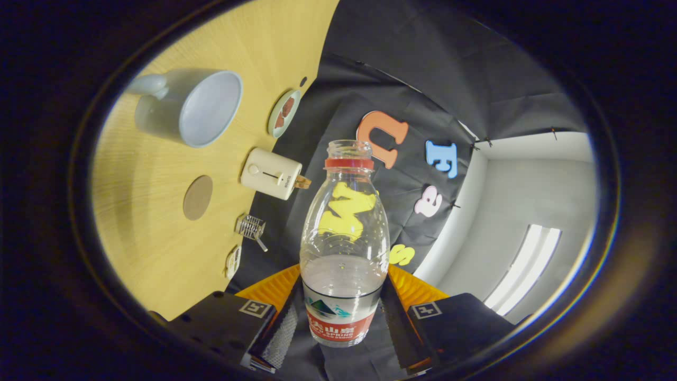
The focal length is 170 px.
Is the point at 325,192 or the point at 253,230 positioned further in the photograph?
the point at 253,230

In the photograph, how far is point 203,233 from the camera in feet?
0.960

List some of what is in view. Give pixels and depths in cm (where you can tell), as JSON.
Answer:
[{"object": "pale mug", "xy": [188, 106]}, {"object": "wooden table", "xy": [148, 238]}, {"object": "small cream toaster", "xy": [271, 173], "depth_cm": 42.9}, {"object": "round brown coaster", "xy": [198, 197], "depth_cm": 23.7}]

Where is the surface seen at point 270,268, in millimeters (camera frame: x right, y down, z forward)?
(-444, 496, 898)

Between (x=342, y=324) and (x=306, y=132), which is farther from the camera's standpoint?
(x=306, y=132)

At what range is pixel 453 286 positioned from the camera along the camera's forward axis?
1.435 metres

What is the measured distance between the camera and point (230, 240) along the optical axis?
545 mm

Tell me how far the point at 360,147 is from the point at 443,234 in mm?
1609

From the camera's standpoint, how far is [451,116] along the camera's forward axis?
92.1 centimetres

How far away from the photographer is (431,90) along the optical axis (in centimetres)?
73.7

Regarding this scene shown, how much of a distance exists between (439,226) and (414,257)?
1.200ft

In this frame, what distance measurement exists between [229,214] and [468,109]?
4.585ft

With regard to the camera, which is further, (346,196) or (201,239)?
(201,239)

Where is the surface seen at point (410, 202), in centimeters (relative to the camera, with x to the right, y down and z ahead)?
(44.2, 4.6, 109.4)

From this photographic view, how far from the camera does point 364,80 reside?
0.759 meters

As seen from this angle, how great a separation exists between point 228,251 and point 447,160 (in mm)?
1465

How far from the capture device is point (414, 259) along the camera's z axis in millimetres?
1280

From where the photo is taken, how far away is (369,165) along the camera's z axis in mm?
107
